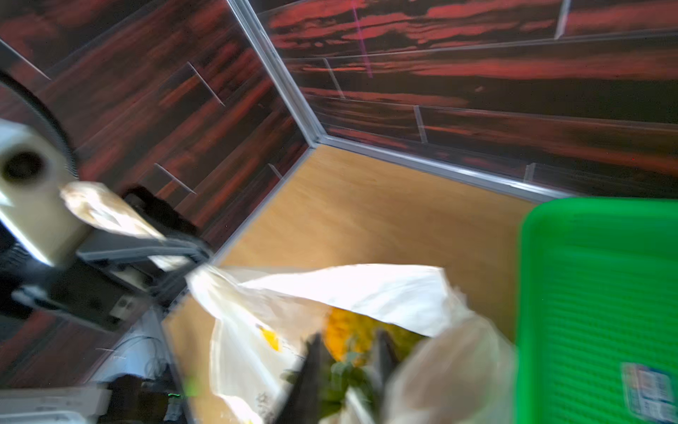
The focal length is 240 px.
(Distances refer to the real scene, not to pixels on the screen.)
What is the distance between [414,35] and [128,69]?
623 millimetres

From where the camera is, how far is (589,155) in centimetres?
37.2

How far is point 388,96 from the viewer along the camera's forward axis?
21.53 inches

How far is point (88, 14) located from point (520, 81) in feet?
2.643

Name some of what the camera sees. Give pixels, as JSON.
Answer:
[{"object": "green mesh basket", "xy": [594, 293]}]

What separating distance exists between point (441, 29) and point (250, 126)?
60.4 cm

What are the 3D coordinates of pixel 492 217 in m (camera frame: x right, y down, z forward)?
(0.294, 0.013, 0.468)

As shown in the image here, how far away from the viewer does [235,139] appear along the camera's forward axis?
0.748 metres

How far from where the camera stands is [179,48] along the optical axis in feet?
1.927

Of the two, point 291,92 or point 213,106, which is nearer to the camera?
point 213,106

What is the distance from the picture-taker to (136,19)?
20.52 inches

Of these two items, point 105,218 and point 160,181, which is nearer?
point 105,218

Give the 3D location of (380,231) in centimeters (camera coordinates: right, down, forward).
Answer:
(8.8, 4.7, 55.6)

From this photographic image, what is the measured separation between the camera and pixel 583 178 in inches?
15.96

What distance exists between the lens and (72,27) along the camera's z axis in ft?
1.527

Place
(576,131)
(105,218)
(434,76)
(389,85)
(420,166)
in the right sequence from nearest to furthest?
(105,218) < (576,131) < (434,76) < (389,85) < (420,166)

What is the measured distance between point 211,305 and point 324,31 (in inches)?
21.67

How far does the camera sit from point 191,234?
0.618ft
